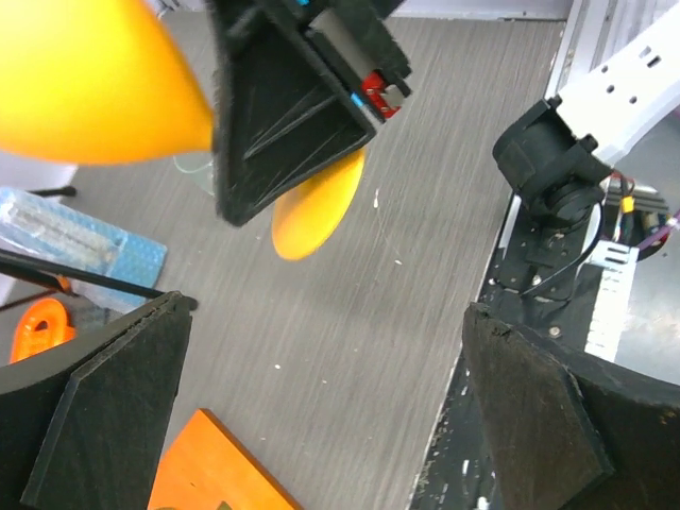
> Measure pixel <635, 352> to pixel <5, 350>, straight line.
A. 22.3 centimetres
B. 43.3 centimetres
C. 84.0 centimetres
C. 84.0 centimetres
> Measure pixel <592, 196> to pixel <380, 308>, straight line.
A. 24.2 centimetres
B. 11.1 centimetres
A. 24.2 centimetres
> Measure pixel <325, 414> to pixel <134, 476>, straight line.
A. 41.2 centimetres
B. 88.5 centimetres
A. 41.2 centimetres
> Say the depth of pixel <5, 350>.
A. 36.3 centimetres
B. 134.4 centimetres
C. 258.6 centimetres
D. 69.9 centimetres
D. 69.9 centimetres
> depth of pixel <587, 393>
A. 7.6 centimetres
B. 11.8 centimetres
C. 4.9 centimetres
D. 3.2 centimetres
A. 7.6 centimetres
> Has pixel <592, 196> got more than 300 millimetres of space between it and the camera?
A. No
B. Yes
B. Yes
